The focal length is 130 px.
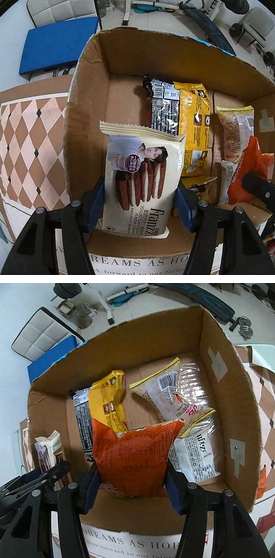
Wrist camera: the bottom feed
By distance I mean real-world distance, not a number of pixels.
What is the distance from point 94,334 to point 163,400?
1.470 meters

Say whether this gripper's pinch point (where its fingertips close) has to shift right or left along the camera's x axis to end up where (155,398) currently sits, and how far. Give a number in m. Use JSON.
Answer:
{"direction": "right", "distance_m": 0.025}

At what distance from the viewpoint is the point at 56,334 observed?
543 mm

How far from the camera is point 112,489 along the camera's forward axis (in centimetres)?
9.7

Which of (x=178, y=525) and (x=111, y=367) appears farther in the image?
(x=111, y=367)

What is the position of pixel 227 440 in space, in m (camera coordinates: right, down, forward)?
(0.132, 0.028, 0.156)

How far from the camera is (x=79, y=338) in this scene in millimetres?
656

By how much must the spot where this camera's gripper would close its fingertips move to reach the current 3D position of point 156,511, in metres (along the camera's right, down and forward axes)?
(0.028, 0.078, 0.013)

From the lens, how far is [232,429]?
0.446ft

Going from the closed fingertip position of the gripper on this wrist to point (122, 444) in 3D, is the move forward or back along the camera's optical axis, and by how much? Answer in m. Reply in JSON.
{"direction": "back", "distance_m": 0.036}

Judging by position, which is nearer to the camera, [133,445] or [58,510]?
[58,510]

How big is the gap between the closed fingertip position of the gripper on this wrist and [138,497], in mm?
105

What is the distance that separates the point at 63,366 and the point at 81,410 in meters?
0.084

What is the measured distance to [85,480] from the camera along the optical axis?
2.94 inches

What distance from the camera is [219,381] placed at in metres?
0.147

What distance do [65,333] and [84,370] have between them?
2.210ft

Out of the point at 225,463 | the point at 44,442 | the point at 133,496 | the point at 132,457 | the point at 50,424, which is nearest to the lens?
the point at 132,457

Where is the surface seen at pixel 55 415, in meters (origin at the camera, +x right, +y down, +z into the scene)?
(-0.180, -0.012, 0.245)

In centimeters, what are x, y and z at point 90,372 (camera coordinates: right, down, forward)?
(-8.2, -8.5, 20.9)

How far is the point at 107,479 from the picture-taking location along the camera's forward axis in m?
0.093

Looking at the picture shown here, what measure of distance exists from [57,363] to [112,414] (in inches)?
4.64

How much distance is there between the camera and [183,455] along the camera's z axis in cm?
17.1

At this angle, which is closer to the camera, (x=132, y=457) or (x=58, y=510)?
(x=58, y=510)

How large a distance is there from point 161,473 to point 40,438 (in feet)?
0.623

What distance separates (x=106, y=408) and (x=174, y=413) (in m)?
0.104

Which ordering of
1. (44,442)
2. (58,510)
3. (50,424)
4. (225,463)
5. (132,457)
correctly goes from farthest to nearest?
(50,424) > (225,463) > (44,442) > (132,457) > (58,510)

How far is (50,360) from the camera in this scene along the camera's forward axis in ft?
1.961
